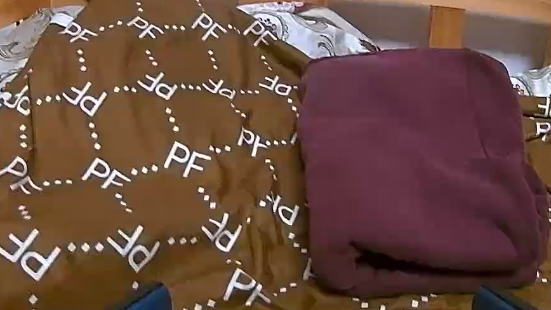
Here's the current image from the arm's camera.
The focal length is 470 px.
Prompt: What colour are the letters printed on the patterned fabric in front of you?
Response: White

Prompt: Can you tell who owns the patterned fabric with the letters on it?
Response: No, I can't tell from the photo who owns it.

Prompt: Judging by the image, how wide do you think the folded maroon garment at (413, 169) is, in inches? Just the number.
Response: 7.2

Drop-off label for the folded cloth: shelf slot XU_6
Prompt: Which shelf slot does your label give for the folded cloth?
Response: Shelf slot XU_6

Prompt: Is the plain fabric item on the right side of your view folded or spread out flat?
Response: The plain fabric item on the right is folded.

